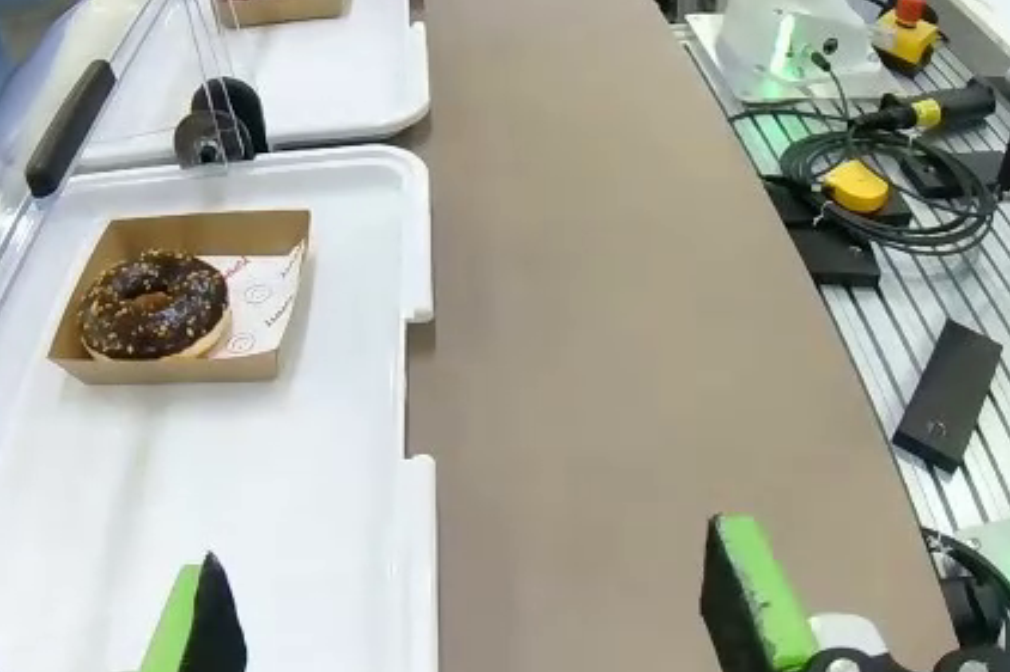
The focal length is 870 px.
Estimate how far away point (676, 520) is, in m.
0.399
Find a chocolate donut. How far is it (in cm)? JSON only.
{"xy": [159, 304], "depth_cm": 50.7}
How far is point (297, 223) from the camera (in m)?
0.560
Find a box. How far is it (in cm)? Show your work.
Position in the image: (259, 249)
Edges: (69, 300), (299, 295)
Apparent size = sqrt((299 - 69)**2 + (300 - 295)**2) = 230 px
Real size ~ 14.7 cm
Distance = focal length * real size / apparent size = 870 * 14.7 / 230 = 55.6 cm
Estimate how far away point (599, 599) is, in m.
0.374
